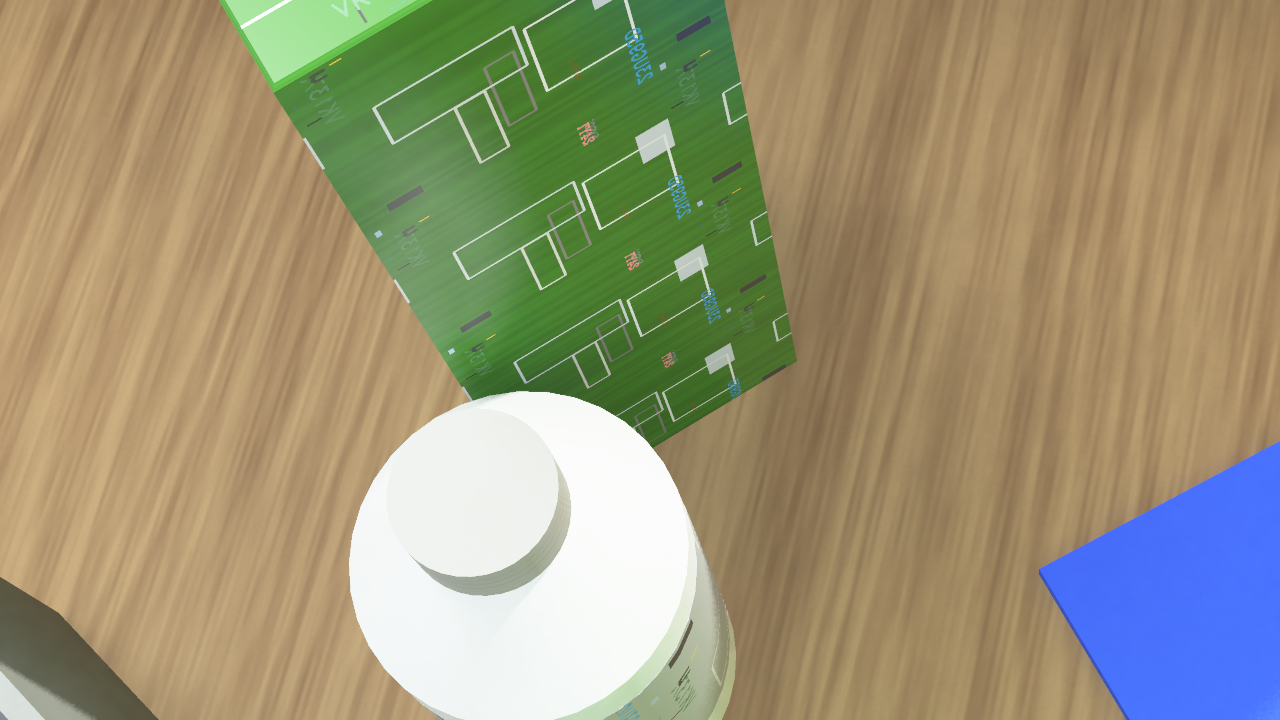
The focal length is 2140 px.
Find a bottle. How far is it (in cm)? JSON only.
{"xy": [539, 571], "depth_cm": 37.1}
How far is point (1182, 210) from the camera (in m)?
0.506
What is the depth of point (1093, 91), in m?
0.520
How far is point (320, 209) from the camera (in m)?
0.538
